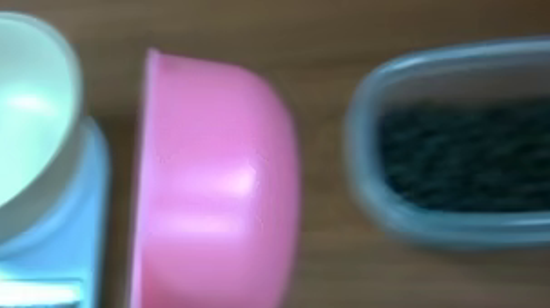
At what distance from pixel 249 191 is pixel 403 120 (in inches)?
11.45

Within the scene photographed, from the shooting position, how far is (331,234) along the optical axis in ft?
1.337

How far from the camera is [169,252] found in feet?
0.338

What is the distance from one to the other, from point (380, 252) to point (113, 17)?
1.013 ft

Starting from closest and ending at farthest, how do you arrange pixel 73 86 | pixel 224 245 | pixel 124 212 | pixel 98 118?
pixel 224 245 < pixel 73 86 < pixel 124 212 < pixel 98 118

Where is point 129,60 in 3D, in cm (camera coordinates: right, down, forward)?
(-12.3, -8.0, 49.6)

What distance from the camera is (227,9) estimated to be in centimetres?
51.7

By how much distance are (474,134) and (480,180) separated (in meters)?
0.037

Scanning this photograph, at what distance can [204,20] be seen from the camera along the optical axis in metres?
0.513

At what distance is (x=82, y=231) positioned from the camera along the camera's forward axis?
390mm

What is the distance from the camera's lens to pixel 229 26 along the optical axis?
50.8cm

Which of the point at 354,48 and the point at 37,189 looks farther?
the point at 354,48

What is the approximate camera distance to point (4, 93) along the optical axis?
1.372 feet

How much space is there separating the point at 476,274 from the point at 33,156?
30.5 centimetres

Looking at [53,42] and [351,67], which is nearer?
[53,42]

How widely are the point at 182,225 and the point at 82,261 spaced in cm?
30.2

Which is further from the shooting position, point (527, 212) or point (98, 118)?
point (98, 118)

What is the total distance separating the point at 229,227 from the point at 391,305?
0.976 feet

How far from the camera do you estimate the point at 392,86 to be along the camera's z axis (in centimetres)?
38.5

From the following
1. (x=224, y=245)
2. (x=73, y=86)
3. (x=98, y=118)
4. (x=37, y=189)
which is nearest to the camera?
(x=224, y=245)

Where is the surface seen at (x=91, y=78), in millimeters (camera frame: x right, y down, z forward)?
(-155, -65, 489)

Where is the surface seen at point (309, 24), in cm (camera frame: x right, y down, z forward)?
(2.5, -10.4, 50.3)

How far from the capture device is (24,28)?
1.259 feet
